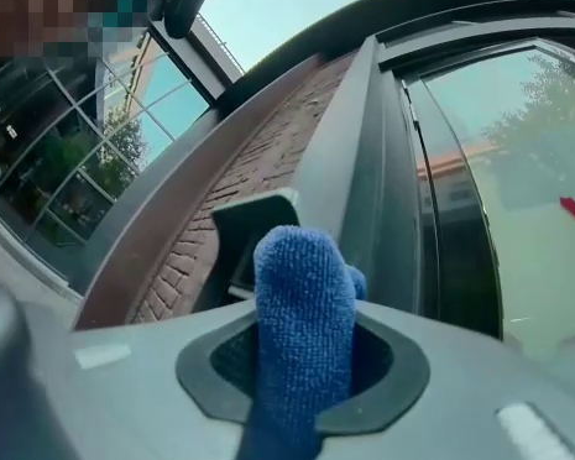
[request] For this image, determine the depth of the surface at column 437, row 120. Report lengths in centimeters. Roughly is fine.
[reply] 40 cm
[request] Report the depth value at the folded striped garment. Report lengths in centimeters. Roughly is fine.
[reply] No folded striped garment visible
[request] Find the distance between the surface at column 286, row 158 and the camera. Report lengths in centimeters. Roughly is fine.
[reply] 70 cm
